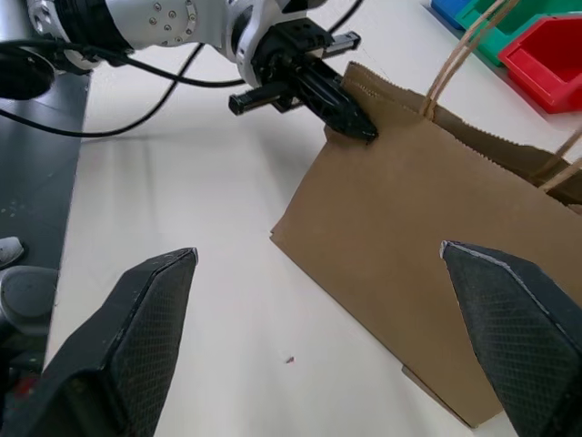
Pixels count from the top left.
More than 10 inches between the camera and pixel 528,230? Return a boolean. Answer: false
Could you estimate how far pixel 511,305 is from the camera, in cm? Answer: 7.2 centimeters
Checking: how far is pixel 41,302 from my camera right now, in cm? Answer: 36.7 centimeters
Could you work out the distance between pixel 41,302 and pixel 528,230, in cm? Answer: 42.9 centimeters
